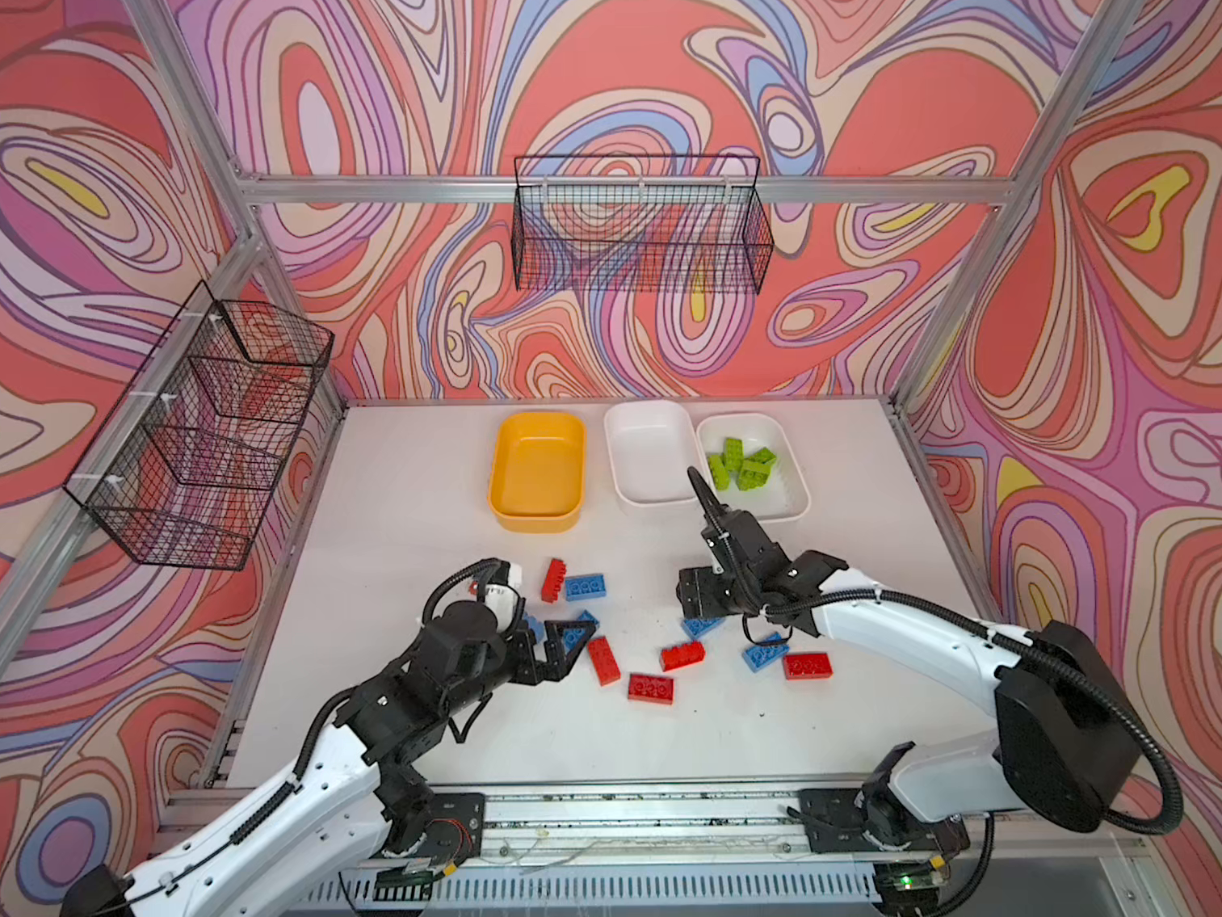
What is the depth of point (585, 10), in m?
0.79
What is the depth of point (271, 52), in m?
0.80
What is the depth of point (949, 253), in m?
1.05
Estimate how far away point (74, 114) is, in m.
0.65
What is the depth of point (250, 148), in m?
0.89
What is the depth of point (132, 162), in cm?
73.4
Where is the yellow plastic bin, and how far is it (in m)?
(538, 482), 1.095 m
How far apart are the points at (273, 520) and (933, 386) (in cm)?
128.4
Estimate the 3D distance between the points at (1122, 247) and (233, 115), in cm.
122.5
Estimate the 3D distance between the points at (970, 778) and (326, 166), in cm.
112.9
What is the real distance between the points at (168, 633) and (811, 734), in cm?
88.1
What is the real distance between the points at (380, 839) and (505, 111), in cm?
95.0
